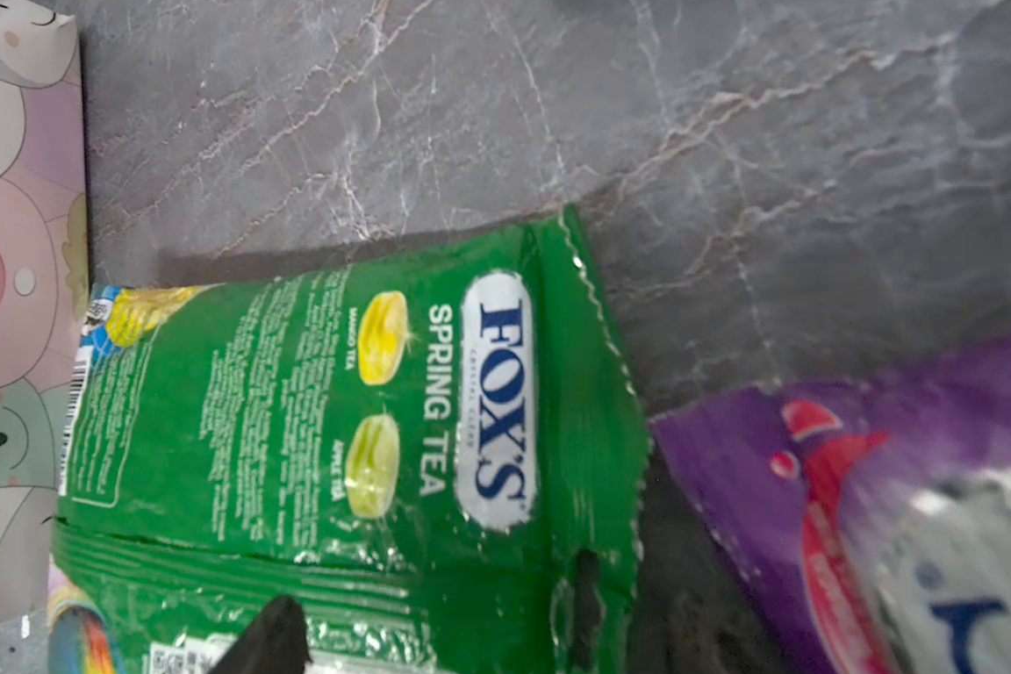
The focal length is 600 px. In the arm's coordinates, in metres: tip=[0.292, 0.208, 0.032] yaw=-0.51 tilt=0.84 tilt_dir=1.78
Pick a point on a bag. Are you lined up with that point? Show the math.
Bag: at (365, 438)
Spot straight below the gripper: (515, 607)
Gap right in the picture ≈ -0.028 m
Gap up in the picture ≈ 0.027 m
Picture right, in the arm's axes = (cos(yaw), sin(yaw)) = (cos(-0.51), sin(-0.51)) = (0.873, -0.488)
Picture up, in the arm's axes = (-sin(yaw), cos(yaw)) = (0.488, 0.873)
Move = gap right * picture right + gap up * picture up = -0.028 * (0.873, -0.488) + 0.027 * (0.488, 0.873) = (-0.011, 0.037) m
Goal = tip + move = (0.292, 0.208) + (-0.011, 0.037) = (0.281, 0.245) m
Distance to move = sqrt((-0.011)^2 + 0.037^2) = 0.039 m
Lined up (within 0.02 m)? 0.039 >= 0.02, so no
